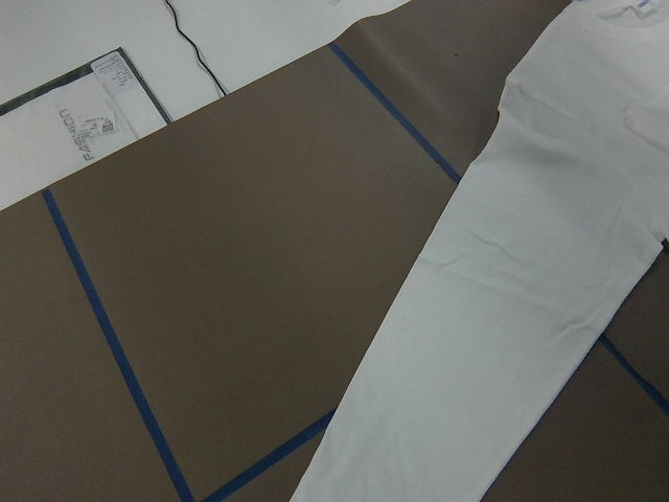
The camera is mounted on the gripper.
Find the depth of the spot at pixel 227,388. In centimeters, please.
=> around 46.2 centimeters
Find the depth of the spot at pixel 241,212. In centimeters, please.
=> around 54.2 centimeters
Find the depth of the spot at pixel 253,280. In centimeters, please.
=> around 50.7 centimeters
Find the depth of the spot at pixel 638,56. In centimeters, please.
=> around 61.4 centimeters
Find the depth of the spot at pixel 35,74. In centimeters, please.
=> around 78.9 centimeters
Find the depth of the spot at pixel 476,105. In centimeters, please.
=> around 59.3 centimeters
